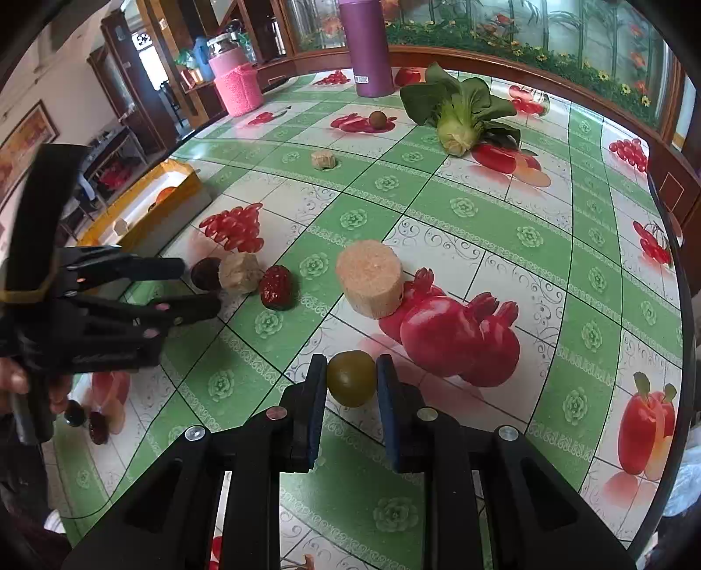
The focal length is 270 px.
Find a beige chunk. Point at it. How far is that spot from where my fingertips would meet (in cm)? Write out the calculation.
Where the fingertips would meet: pixel (350, 367), depth ≈ 12.9 cm
Beige chunk: pixel (368, 270), depth ≈ 14.1 cm
Forward = object depth - fingertip depth = 14.1 - 12.9 = 1.2 cm
Right of the fingertips ≈ 1.0 cm
Down from the fingertips ≈ -4.8 cm
Distance = √(forward² + right² + down²) = √(1.2² + 1.0² + (-4.8)²) = 5.0 cm
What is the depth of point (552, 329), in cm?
13.0
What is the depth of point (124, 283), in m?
0.208
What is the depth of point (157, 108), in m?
2.286
